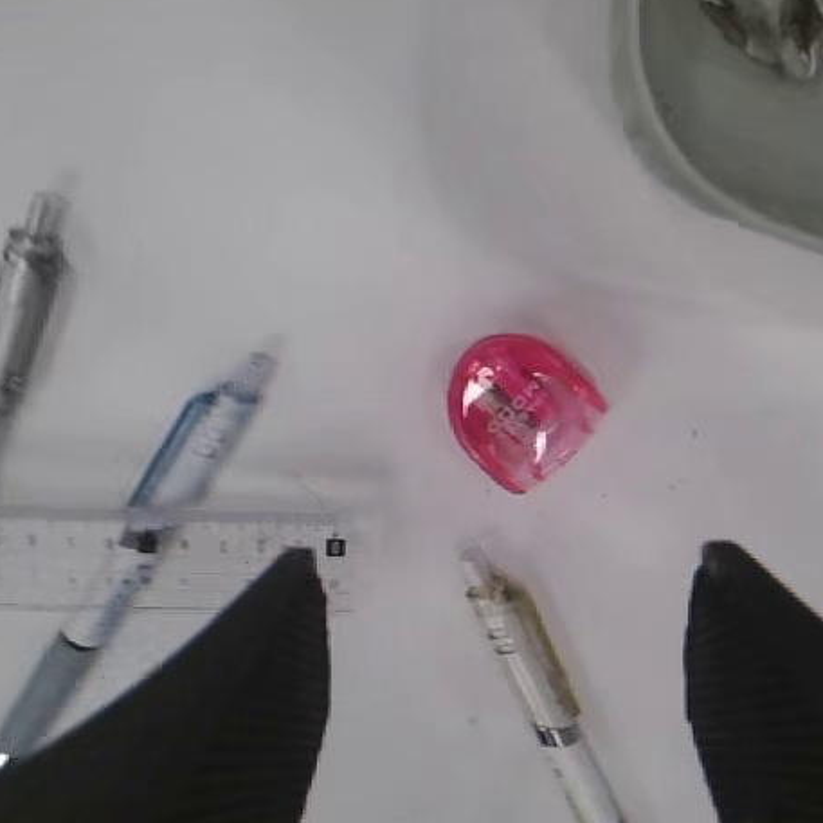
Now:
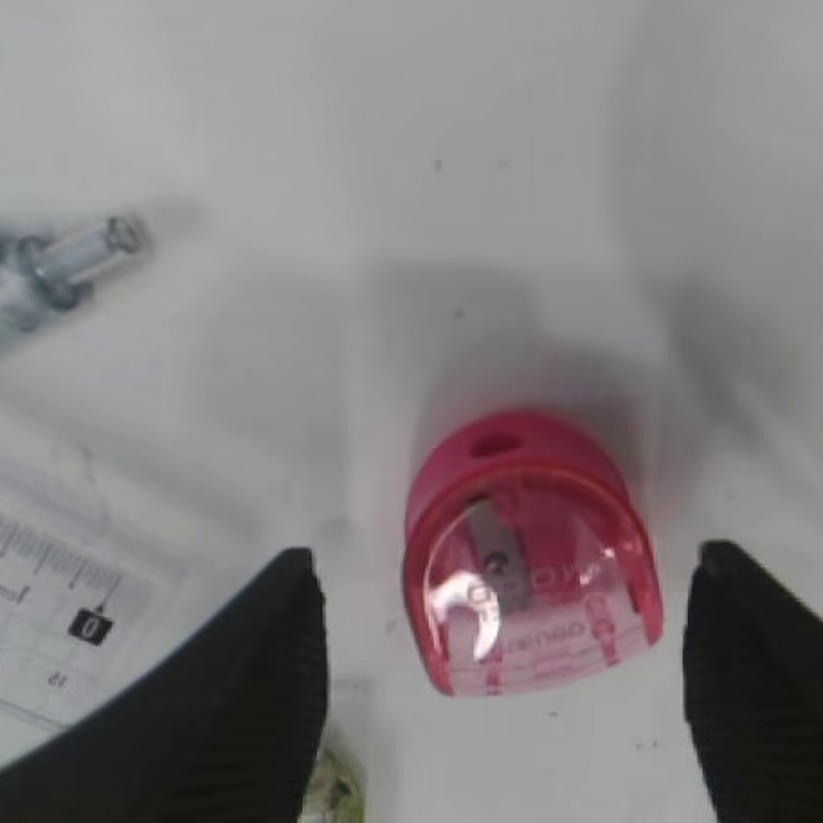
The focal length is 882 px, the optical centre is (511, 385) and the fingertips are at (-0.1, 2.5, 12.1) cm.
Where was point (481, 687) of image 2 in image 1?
[535, 480]
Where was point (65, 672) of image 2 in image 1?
[335, 578]
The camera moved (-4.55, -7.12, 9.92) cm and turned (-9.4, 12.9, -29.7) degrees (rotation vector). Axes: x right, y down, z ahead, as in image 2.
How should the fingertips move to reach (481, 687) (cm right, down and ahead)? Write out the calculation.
Match in image 1: (535, 480)
Lens distortion: small
Corrected for the turn = (535, 480) rotated by (9.4, -12.9, 29.7) degrees = (329, 289)
Parallax in y = 289 - 687 = -398 px
Pixels from centre = 289 - 385 = -96 px
Depth = (focal length · move down - pixels from centre · move ahead) / parallax = (882 · (-7.12) - (-96) · 9.92) / (-398) = (-6279.84 - (-952.32)) / (-398) = -5327.52 / (-398) = 13.4 cm
Right of the camera = (x - centre x) · depth / focal length = (481 - 511) · 13.4 / 882 = -0.5 cm
Down from the camera = (y - centre y) · depth / focal length = (687 - 385) · 13.4 / 882 = 4.6 cm
From the fingertips = (right, down, depth) - fingertips = (-0.5, 4.6, 13.4) - (-0.1, 2.5, 12.1) = (-0.4, 2.1, 1.3) cm
Between the fingers? no
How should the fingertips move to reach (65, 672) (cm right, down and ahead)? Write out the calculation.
Match in image 1: (335, 578)
Lens distortion: small
Corrected for the turn = (335, 578) rotated by (9.4, -12.9, 29.7) degrees = (85, 273)
Parallax in y = 273 - 672 = -399 px
Pixels from centre = 273 - 385 = -112 px
Depth = (focal length · move down - pixels from centre · move ahead) / parallax = (882 · (-7.12) - (-112) · 9.92) / (-399) = (-6279.84 - (-1111.04)) / (-399) = -5168.8 / (-399) = 13.0 cm
Right of the camera = (x - centre x) · depth / focal length = (65 - 511) · 13.0 / 882 = -6.6 cm
Down from the camera = (y - centre y) · depth / focal length = (672 - 385) · 13.0 / 882 = 4.2 cm
From the fingertips = (right, down, depth) - fingertips = (-6.6, 4.2, 13.0) - (-0.1, 2.5, 12.1) = (-6.5, 1.7, 0.9) cm
Between the fingers? no
